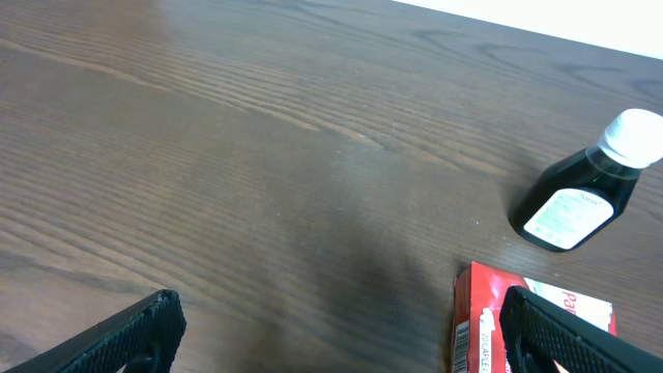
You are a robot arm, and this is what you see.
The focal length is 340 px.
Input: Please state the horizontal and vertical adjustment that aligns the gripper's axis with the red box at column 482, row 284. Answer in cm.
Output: 9.2 centimetres to the right; 7.2 centimetres down.
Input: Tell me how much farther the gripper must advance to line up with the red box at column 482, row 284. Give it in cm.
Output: Approx. 8.7 centimetres.
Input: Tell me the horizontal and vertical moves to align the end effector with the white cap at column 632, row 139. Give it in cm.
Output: 16.9 centimetres to the right; 1.4 centimetres up.
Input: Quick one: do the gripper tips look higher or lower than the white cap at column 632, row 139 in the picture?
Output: Lower.
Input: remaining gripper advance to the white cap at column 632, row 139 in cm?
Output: Approx. 11.0 centimetres.
